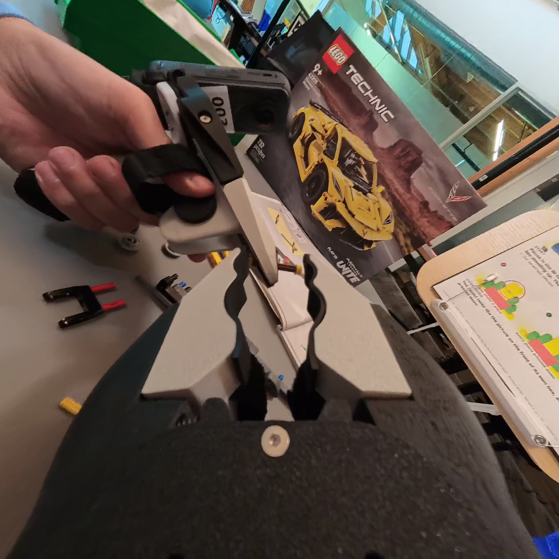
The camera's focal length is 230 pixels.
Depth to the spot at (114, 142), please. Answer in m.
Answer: 0.149 m
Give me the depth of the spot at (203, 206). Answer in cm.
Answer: 14.2 cm
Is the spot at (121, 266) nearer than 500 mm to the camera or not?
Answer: yes
